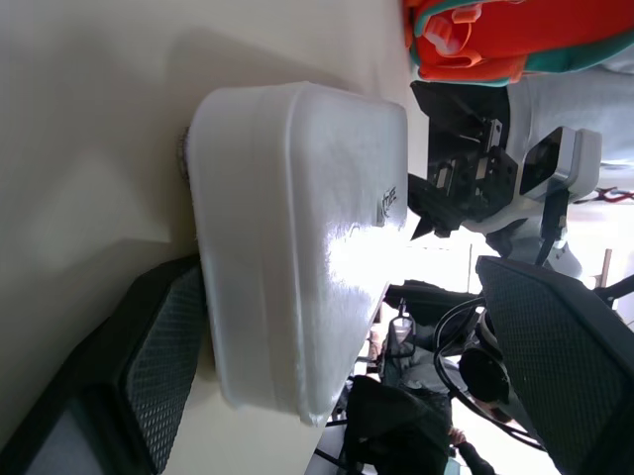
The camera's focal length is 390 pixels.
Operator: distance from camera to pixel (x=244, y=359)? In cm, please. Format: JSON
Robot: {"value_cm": 8.6}
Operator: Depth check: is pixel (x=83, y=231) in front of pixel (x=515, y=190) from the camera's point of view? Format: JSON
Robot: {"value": true}
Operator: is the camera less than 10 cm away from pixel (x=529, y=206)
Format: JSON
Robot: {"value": false}
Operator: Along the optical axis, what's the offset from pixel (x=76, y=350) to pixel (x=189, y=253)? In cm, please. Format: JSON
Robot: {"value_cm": 2.7}
